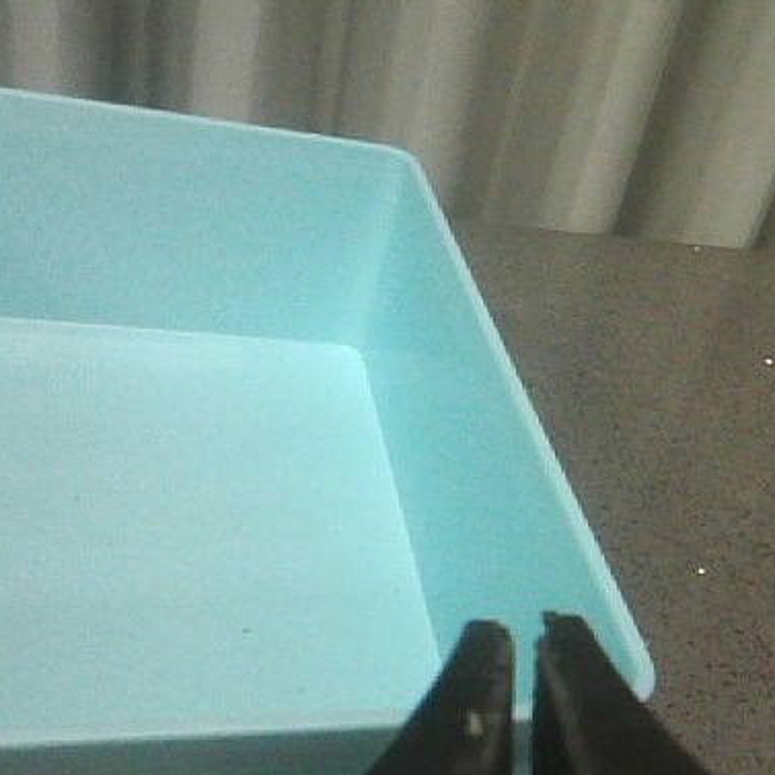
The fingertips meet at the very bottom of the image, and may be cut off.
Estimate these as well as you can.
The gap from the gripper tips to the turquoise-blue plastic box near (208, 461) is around 0.314 meters.
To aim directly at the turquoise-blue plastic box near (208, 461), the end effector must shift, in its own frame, down.
